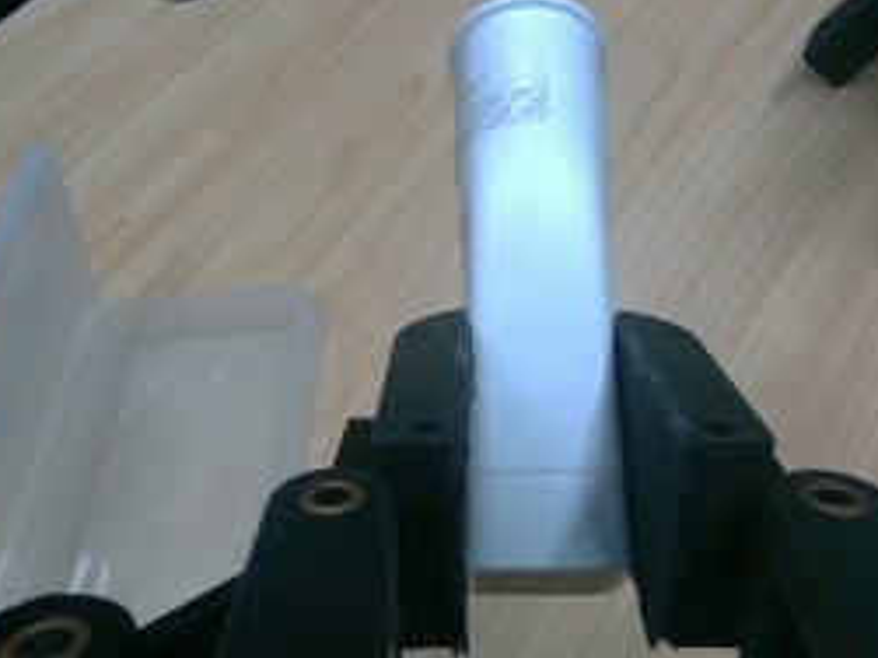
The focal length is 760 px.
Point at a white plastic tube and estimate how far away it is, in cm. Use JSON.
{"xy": [547, 523], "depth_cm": 9.1}
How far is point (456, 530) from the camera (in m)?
0.080
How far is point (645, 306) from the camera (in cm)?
23.4
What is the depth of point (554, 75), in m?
0.122
